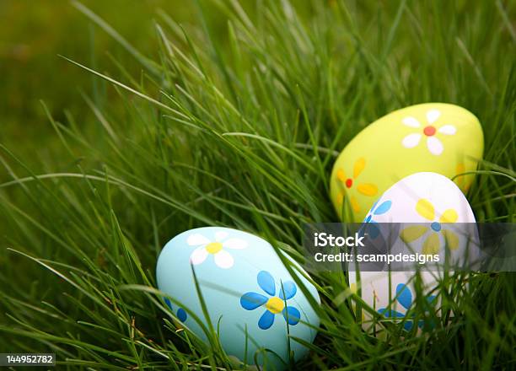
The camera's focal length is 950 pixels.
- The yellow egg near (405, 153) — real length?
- Estimated 5.8 cm.
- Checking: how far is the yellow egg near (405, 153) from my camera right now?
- 33.7 cm, roughly.
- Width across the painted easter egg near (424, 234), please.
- Close to 3.6 cm.
